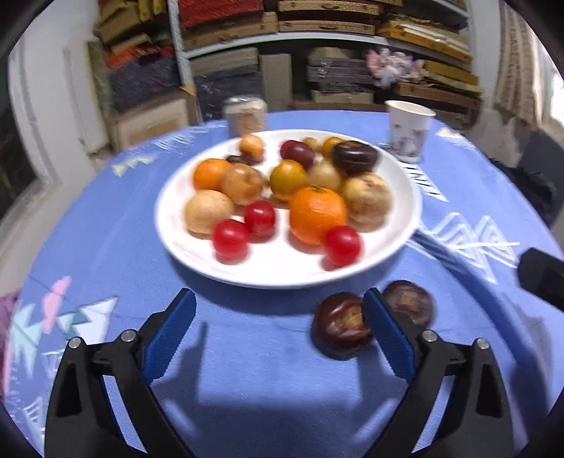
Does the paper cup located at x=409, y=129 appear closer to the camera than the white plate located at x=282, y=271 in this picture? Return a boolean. False
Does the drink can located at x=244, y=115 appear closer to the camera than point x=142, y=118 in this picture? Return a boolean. True
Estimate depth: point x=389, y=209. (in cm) 16.2
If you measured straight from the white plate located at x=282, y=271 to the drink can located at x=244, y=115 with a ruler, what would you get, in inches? 9.3
